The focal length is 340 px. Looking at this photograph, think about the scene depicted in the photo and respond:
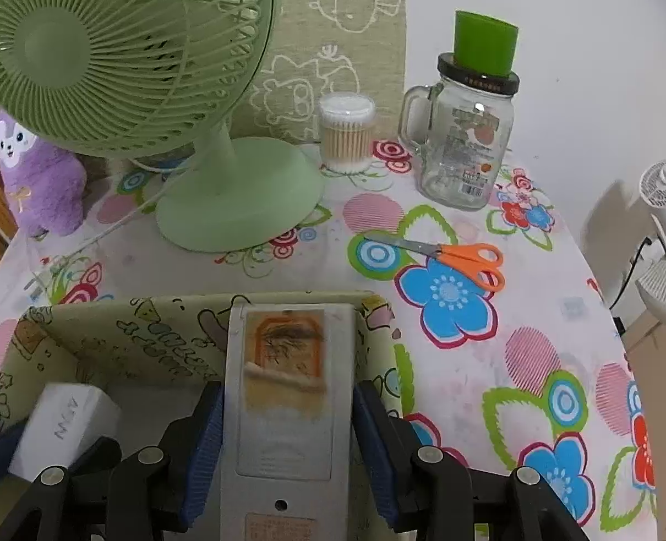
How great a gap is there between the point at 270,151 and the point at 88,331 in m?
0.266

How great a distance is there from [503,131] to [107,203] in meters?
0.436

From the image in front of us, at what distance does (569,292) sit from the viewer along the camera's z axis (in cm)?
26.1

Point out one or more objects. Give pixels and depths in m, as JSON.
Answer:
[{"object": "green lid", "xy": [485, 44], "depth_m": 0.201}, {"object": "cotton swab jar", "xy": [344, 131], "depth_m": 0.318}, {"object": "green desk fan", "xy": [219, 171], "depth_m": 0.298}, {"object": "charger", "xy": [64, 423], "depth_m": 0.103}, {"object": "grey remote control", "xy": [286, 423], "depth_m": 0.098}]

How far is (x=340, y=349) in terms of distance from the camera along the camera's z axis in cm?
11.4

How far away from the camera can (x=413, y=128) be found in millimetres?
319

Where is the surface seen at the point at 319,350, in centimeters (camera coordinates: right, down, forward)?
(-0.4, 2.7, 11.3)

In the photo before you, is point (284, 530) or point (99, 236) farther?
point (99, 236)

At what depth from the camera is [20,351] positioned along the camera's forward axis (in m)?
0.121

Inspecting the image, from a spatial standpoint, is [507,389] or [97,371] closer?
[97,371]

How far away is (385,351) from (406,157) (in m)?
0.313

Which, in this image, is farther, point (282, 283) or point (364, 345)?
point (282, 283)

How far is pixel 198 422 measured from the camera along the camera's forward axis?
84 millimetres

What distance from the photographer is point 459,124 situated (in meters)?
0.257

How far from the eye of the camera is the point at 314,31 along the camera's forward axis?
0.301m

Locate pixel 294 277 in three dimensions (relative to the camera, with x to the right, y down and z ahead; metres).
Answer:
(-0.031, 0.006, 0.269)

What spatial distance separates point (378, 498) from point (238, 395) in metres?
0.058

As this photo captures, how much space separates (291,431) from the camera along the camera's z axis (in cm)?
9.7
